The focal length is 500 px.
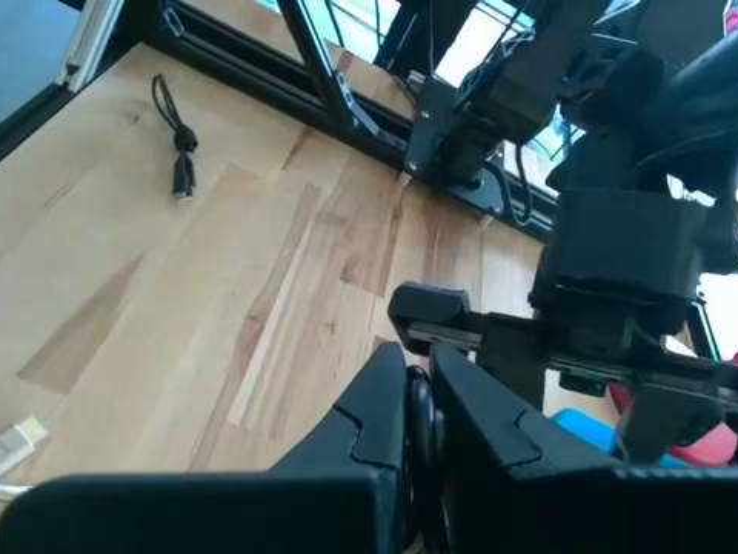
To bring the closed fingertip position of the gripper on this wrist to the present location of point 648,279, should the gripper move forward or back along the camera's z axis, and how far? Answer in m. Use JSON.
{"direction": "forward", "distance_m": 0.057}

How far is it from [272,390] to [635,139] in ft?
0.92

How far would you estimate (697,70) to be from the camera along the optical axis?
0.670ft

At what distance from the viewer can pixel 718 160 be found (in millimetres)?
199

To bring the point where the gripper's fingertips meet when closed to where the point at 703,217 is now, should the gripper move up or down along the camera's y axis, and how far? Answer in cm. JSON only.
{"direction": "up", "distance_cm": 3.8}

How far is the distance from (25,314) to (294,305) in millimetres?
186

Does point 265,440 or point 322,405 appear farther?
point 322,405

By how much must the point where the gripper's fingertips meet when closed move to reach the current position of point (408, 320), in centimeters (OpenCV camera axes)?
(0.7, 0.2, 12.8)

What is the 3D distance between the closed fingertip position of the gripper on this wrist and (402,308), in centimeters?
12.3

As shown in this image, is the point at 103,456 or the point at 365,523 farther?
the point at 103,456

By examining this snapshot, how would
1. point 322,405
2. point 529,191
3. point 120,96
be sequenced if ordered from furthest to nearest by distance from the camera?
point 529,191, point 120,96, point 322,405

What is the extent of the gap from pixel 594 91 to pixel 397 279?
0.847 feet

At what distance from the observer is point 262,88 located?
538mm

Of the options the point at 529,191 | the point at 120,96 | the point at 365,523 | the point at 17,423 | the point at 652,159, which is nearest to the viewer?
the point at 365,523

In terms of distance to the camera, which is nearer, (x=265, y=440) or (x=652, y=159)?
(x=652, y=159)

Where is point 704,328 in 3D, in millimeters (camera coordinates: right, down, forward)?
(425, 65, 620)

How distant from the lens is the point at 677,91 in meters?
0.21

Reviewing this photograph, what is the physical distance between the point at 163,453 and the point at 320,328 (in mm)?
150

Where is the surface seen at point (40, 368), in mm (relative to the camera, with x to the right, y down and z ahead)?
(-205, 57, 311)

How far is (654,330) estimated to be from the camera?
0.661 ft

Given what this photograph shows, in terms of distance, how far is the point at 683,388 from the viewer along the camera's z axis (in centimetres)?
19.2

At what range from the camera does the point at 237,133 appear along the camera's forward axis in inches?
19.74

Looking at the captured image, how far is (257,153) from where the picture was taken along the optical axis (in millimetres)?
497

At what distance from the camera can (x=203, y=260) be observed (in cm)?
40.3

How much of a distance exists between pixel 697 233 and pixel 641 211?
0.02 metres

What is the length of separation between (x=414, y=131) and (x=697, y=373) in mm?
448

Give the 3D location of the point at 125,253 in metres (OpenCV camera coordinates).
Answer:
(-0.184, -0.018, 0.378)
